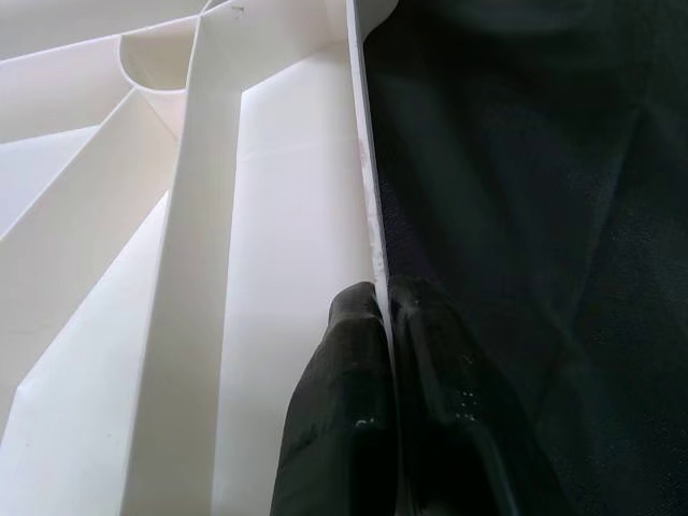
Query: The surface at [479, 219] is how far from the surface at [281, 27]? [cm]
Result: 11.3
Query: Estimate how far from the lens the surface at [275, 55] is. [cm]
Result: 18.6
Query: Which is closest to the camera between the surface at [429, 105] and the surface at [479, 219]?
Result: surface at [479, 219]
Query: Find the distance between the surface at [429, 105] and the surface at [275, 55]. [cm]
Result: 7.1
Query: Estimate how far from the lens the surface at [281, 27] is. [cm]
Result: 17.7
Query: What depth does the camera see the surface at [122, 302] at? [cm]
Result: 15.5
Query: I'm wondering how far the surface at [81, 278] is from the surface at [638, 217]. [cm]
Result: 18.4
